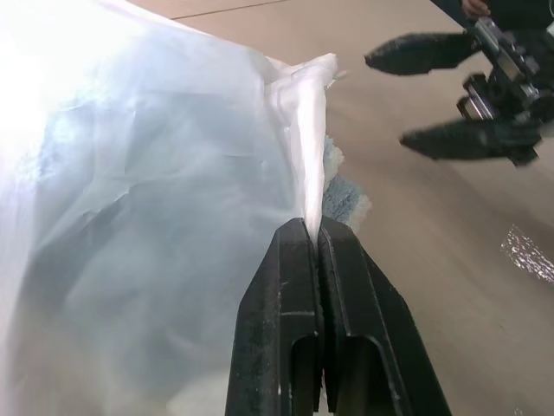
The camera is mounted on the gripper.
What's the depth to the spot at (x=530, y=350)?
21.4 cm.
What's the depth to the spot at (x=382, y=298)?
6.4 cm.
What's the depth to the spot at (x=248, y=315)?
6.3 cm.
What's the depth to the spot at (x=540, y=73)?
17.8 cm.
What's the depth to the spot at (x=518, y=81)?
18.5 cm.
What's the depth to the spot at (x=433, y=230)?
24.1 cm.
